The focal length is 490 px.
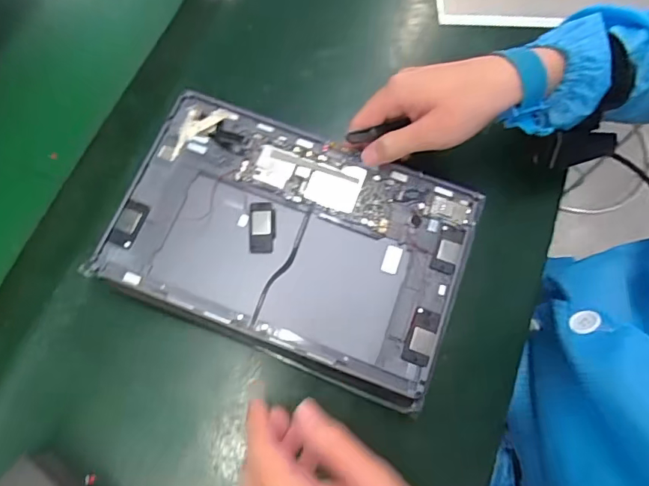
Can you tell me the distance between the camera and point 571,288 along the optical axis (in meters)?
0.385

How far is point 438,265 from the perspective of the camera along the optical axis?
37.4 centimetres

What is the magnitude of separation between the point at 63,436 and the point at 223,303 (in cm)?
14.4

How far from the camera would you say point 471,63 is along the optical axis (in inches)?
14.35

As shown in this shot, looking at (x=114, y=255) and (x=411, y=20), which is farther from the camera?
(x=411, y=20)

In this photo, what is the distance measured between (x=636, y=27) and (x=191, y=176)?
1.164 ft

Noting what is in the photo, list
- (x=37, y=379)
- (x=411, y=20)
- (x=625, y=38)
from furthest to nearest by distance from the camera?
1. (x=411, y=20)
2. (x=625, y=38)
3. (x=37, y=379)

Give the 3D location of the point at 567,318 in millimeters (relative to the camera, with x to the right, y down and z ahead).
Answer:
(174, 54, 363)

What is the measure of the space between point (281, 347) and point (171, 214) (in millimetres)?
132

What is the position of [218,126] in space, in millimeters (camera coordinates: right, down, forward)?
(-87, -96, 394)

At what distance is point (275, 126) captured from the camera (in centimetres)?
39.5

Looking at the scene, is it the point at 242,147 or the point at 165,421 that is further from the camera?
the point at 242,147

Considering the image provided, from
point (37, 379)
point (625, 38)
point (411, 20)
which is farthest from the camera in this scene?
point (411, 20)

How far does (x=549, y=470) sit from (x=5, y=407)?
37.9cm

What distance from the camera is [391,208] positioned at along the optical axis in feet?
1.264

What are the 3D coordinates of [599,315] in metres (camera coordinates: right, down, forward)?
(0.188, 0.050, 0.347)

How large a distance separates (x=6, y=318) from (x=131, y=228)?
0.387ft

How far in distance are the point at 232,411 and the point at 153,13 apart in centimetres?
50.3

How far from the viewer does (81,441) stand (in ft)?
1.087

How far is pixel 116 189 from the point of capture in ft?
1.306

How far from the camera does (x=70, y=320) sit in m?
0.357

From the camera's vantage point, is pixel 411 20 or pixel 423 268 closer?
pixel 423 268

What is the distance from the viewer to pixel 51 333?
352mm
